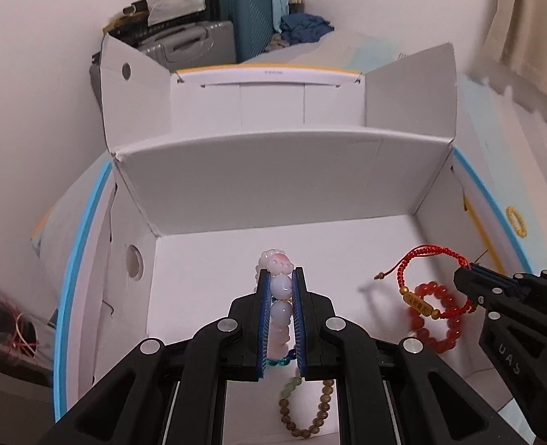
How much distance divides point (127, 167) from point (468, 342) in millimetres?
382

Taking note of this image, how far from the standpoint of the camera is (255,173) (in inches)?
8.54

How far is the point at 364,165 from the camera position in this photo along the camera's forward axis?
8.80 inches

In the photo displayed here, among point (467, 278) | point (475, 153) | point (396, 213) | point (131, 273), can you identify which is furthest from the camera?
point (475, 153)

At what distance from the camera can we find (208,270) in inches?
9.73

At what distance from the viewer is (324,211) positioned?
0.271 m

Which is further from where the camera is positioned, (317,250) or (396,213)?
(396,213)

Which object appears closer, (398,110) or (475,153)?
(398,110)

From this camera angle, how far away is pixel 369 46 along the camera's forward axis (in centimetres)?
78.1

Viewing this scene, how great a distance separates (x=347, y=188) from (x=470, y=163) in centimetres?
13.5

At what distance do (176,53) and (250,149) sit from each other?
57.2cm

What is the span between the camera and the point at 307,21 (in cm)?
80.4

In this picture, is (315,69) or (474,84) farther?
(474,84)

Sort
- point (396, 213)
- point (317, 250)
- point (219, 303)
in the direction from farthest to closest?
point (396, 213), point (317, 250), point (219, 303)

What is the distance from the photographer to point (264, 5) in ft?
2.257

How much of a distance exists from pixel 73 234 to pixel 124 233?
18.0 centimetres

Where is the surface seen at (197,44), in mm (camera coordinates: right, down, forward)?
(-228, -521, 573)

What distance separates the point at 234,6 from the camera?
0.612 m

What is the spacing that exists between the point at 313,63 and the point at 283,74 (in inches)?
16.05

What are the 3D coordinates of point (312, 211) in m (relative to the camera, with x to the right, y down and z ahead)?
(0.042, -0.011, 0.268)

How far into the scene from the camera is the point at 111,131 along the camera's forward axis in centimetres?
17.4

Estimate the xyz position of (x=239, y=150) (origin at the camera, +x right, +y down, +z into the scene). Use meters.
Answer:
(-0.028, -0.058, 0.196)

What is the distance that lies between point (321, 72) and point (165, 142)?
1.052 feet
